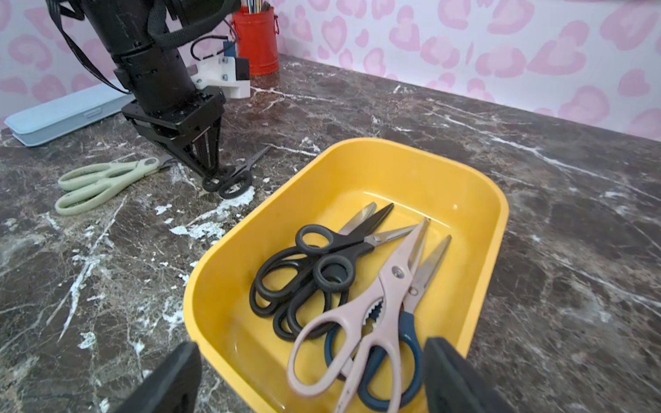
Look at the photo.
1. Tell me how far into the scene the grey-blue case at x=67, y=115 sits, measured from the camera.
around 434 mm
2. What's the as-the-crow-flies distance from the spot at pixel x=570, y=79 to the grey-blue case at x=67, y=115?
around 811 mm
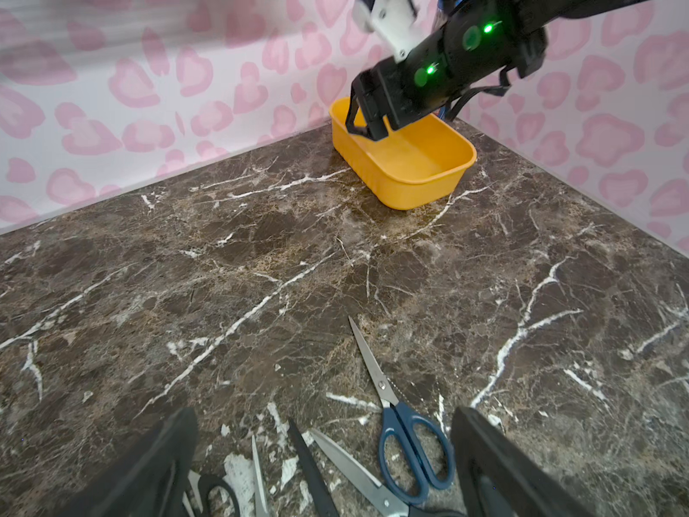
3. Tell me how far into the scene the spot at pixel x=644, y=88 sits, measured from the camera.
around 490 mm
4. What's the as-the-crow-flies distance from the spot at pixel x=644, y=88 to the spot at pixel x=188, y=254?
around 732 mm
